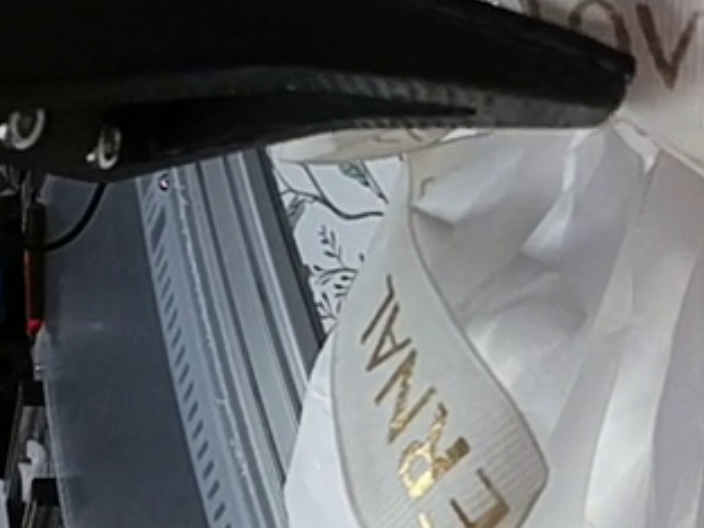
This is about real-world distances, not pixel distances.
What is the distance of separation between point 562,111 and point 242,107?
4.2cm

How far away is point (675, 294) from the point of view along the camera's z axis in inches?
4.00

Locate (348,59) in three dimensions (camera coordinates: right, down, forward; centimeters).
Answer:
(0.0, -1.8, 6.6)

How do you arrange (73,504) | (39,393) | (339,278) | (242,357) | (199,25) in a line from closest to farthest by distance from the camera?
(199,25), (339,278), (242,357), (73,504), (39,393)

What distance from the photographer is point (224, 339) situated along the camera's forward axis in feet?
1.181

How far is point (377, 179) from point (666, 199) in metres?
0.164

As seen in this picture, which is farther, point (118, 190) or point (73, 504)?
point (73, 504)

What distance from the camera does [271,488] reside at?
314 millimetres

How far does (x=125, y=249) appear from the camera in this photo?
1.666 ft

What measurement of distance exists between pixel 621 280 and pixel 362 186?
0.557 feet

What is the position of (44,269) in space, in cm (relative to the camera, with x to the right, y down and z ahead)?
(-33.4, 0.9, 79.3)

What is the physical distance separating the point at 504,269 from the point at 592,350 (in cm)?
1.7

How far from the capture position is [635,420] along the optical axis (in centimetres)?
10.4

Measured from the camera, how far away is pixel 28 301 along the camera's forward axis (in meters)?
0.805

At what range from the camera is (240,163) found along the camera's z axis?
357 mm

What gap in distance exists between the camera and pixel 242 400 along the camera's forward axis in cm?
34.1

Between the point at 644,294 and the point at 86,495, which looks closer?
the point at 644,294

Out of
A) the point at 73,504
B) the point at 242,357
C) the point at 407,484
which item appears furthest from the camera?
the point at 73,504

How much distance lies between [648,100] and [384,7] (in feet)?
0.114

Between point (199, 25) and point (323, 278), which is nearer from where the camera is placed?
point (199, 25)

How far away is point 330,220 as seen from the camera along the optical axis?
283mm

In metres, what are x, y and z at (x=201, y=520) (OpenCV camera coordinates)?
(-0.079, 0.131, 0.377)
